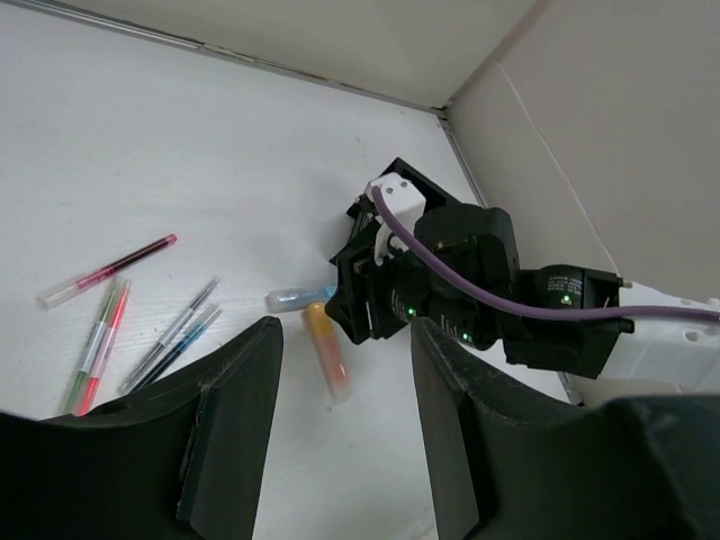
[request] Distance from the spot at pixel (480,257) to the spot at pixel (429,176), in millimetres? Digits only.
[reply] 540
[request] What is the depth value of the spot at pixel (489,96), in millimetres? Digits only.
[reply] 935
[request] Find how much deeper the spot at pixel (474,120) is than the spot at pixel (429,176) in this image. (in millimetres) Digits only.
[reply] 137
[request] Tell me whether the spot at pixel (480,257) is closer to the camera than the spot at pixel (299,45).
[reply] Yep
